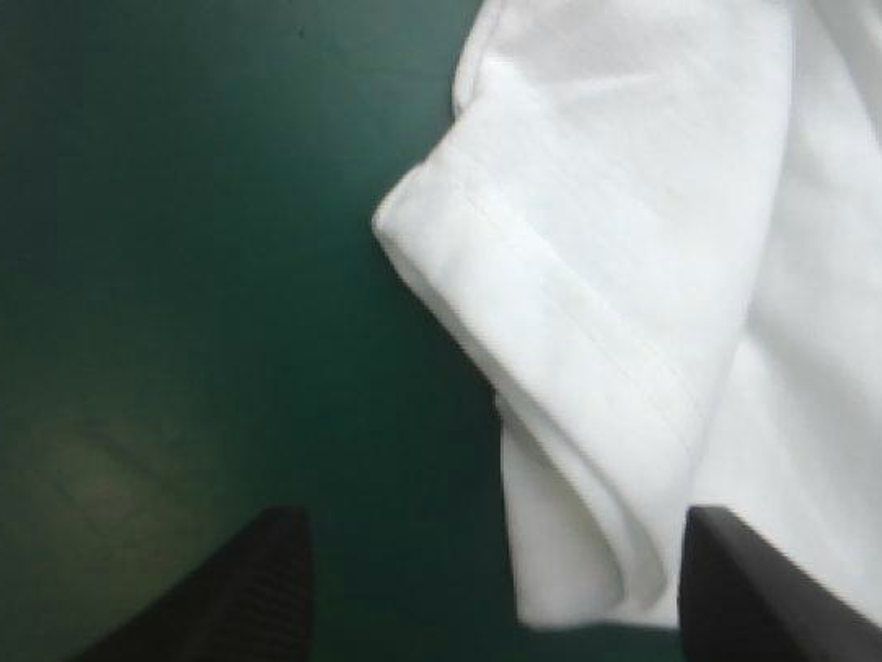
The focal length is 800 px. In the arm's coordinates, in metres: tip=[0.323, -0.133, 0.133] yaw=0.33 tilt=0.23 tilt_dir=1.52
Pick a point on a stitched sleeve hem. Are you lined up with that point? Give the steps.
Stitched sleeve hem: at (550, 349)
Where the gripper would land: (480, 468)
Error right in the image ≈ 0.014 m
Error up in the image ≈ 0.026 m
Image right, in the arm's axes = (cos(yaw), sin(yaw)) = (cos(0.33), sin(0.33)) = (0.946, 0.324)
Image up, in the arm's axes = (-sin(yaw), cos(yaw)) = (-0.324, 0.946)
Move = error right × image right + error up × image up = 0.014 × (0.946, 0.324) + 0.026 × (-0.324, 0.946) = (0.005, 0.029) m
Goal = tip + move = (0.323, -0.133) + (0.005, 0.029) = (0.328, -0.104) m
Length of the move = √(0.005² + 0.029²) = 0.029 m
Lined up (within 0.02 m)? 0.029 ≥ 0.02, so no
